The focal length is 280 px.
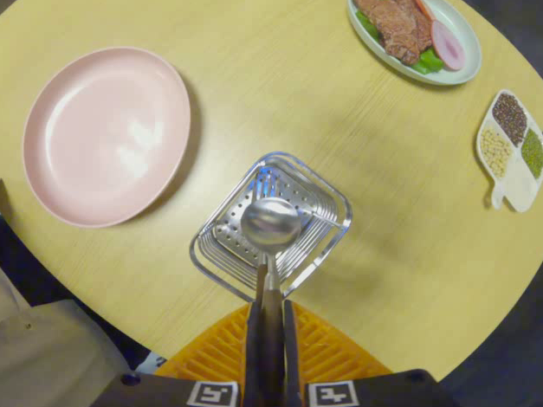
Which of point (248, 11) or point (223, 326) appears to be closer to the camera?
point (223, 326)

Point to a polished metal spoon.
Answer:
(271, 223)

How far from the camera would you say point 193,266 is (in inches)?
11.23

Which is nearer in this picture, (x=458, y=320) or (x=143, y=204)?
(x=143, y=204)

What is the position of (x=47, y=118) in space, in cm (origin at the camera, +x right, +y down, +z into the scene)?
(-26.8, -11.3, 24.3)

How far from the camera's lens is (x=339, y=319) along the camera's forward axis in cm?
29.9

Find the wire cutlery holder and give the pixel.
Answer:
[316,206]

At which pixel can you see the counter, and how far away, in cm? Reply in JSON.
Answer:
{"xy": [273, 80], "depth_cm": 27.7}

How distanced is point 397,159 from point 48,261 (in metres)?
0.451

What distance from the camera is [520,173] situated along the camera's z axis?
27.8 cm

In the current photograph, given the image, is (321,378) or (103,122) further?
(103,122)

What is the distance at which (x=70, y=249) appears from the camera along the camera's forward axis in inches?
10.95

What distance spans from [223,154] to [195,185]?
1.83 inches

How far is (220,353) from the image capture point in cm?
9.3

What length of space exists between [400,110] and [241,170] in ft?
0.644

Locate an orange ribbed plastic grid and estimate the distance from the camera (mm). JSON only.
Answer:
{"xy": [325, 349], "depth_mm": 96}

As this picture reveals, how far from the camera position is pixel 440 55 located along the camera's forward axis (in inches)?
9.91

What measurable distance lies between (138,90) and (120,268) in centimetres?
22.8

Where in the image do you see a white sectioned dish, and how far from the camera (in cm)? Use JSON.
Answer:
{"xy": [515, 189], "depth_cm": 28.1}

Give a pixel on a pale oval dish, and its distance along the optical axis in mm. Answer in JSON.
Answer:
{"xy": [455, 24], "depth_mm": 257}

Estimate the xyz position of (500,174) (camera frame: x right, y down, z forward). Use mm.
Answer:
(296, -40, 277)

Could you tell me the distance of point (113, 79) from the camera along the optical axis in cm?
25.5

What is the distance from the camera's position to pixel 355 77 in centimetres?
28.0
